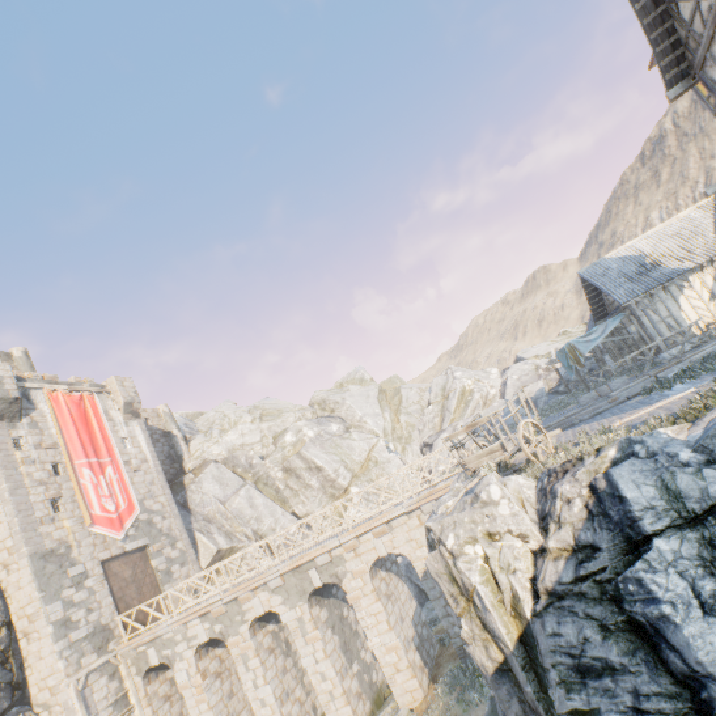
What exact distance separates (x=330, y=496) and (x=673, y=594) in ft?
101

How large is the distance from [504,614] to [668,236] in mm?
23584

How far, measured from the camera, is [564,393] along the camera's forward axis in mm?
31992

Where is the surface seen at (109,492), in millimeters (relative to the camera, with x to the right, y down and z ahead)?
(-13389, 7400, 22944)

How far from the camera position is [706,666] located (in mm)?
3869

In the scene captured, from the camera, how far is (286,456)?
119ft

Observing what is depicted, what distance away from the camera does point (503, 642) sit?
637 cm

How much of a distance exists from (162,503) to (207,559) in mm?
4682

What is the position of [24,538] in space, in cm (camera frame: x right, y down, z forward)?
(-1442, 792, 1845)

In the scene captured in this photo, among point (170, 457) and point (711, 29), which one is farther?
point (170, 457)

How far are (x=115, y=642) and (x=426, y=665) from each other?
46.7 ft

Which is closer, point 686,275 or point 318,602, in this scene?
point 318,602

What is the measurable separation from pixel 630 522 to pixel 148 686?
75.0ft

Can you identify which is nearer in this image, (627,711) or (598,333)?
(627,711)

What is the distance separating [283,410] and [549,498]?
3762cm

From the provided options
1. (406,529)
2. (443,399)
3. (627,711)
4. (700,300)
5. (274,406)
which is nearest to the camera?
(627,711)

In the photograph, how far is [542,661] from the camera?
214 inches

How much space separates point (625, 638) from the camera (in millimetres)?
4735

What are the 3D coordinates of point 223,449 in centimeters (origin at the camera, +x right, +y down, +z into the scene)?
(-1134, 793, 3573)

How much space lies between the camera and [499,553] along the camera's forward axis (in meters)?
6.65

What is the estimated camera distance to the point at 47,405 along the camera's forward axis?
23.1 meters

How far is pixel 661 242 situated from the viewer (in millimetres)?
21951

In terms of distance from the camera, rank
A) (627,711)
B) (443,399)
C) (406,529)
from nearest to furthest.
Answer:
(627,711) < (406,529) < (443,399)
